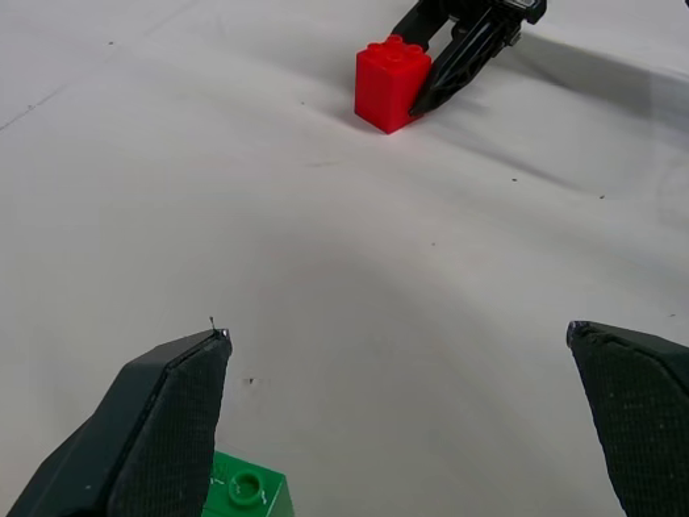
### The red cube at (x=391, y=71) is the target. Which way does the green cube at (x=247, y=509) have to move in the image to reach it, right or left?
right

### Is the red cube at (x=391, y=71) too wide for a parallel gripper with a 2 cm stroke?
yep

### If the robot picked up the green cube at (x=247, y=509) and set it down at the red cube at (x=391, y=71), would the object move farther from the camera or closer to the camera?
farther

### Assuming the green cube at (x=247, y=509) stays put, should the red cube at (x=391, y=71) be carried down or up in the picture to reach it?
down

